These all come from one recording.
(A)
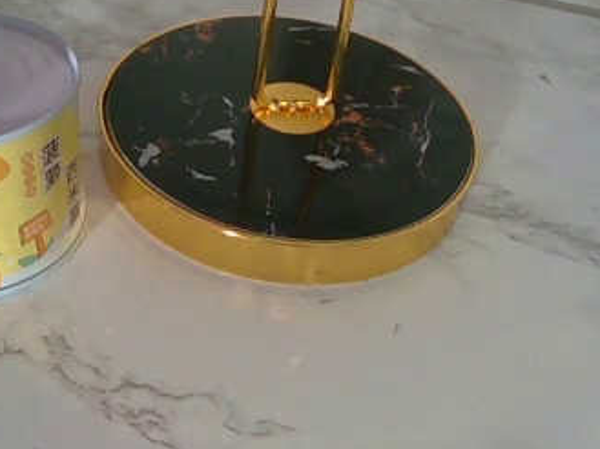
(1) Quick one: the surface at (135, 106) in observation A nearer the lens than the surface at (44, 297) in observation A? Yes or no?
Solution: No
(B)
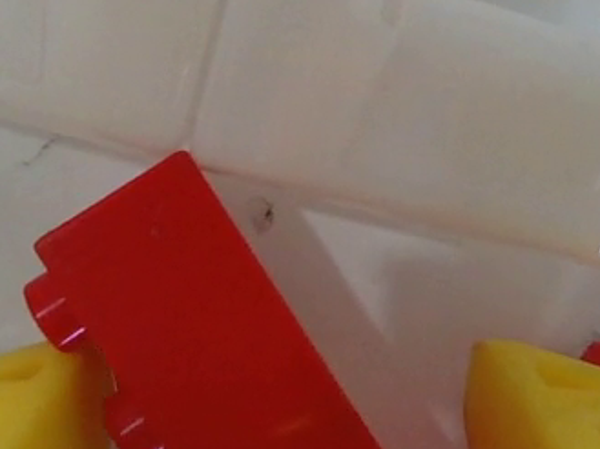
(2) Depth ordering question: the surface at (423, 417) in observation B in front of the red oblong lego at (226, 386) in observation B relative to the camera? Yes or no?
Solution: No
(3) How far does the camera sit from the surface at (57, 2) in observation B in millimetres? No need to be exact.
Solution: 103 mm
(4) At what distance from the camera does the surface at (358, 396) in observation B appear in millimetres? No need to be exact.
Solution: 113 mm
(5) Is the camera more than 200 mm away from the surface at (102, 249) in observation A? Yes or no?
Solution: Yes
